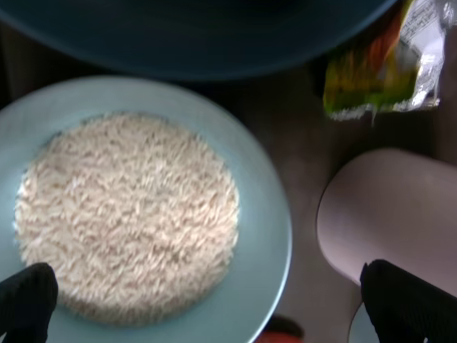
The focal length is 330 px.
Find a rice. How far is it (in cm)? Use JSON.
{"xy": [128, 199], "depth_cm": 13.9}
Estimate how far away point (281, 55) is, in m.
0.102
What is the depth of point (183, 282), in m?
0.145
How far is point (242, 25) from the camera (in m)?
0.133
